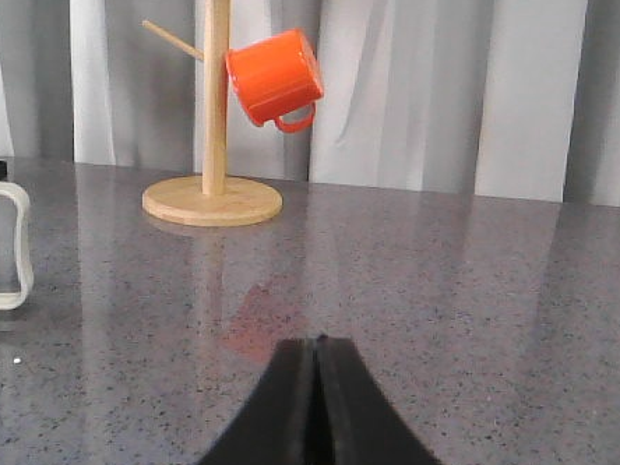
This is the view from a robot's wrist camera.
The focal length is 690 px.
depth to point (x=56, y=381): 365 mm
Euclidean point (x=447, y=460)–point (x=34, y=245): 364 mm
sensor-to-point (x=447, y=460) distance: 323 mm
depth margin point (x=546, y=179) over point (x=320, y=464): 649 mm
